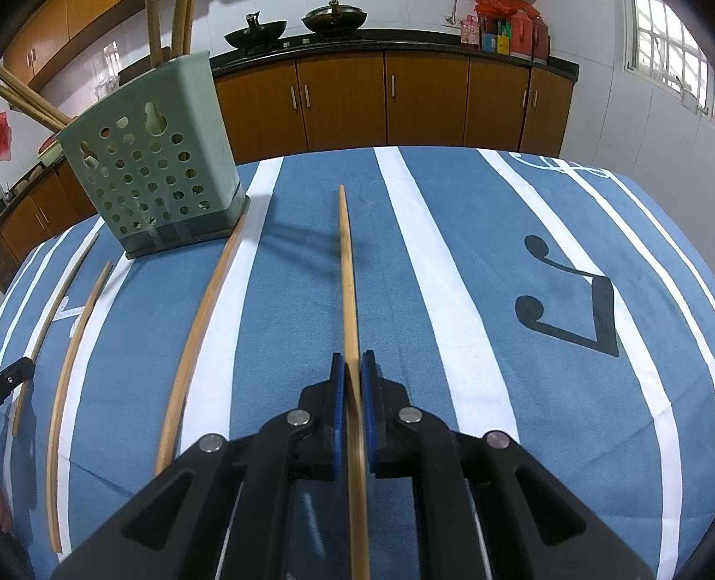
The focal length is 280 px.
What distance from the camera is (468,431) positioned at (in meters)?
0.108

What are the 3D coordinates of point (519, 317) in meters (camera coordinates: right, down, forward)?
(0.094, 0.015, 0.145)

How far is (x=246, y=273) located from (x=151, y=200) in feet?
0.341

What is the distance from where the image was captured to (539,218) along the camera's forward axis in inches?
8.30

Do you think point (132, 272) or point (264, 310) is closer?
point (264, 310)

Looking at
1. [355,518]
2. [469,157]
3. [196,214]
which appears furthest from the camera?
[469,157]

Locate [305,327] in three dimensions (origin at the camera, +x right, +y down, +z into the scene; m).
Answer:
(-0.028, 0.020, 0.149)

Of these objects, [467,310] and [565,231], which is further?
[565,231]

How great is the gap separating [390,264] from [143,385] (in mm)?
172

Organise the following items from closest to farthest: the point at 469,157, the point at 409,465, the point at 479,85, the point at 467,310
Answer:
the point at 409,465, the point at 467,310, the point at 469,157, the point at 479,85

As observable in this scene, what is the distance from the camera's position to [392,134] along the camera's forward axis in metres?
1.230

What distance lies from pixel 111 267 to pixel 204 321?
16.3cm

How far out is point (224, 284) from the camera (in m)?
0.174

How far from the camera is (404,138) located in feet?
4.111

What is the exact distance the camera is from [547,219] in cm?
21.1

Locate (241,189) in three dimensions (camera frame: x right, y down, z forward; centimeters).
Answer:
(-10.2, -8.9, 22.4)

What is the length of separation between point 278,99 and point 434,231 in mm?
1204

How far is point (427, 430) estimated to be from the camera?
0.070 m

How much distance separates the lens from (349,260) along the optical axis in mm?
176

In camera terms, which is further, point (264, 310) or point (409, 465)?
point (264, 310)

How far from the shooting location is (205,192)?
17.7 centimetres

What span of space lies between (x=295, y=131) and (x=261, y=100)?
0.742 feet

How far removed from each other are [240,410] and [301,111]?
129.9 centimetres
